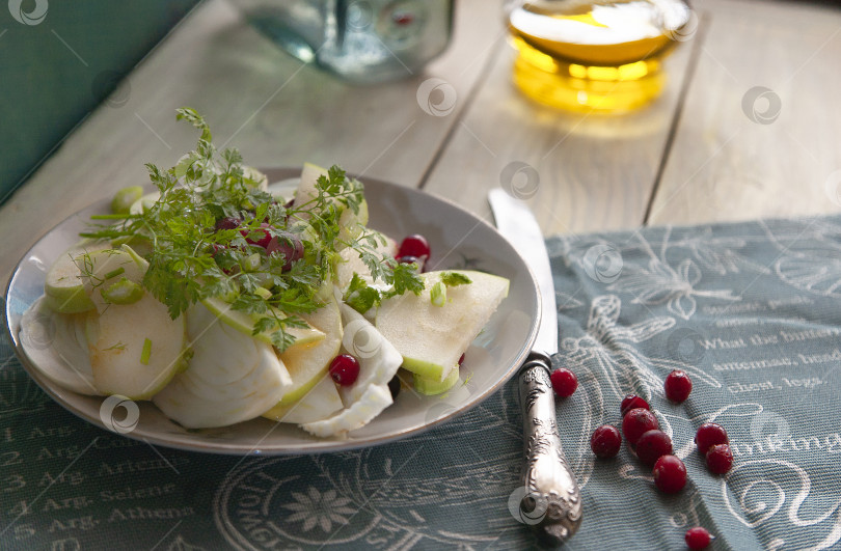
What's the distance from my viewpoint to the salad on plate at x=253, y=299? 47.6 centimeters
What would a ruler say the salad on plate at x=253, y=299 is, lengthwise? 18.2 centimeters
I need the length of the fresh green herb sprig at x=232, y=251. 14.0 centimeters
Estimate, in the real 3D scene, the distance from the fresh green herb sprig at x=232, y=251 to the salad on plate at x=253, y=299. 2.7 centimeters
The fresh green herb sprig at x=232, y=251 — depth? 49.2 centimeters
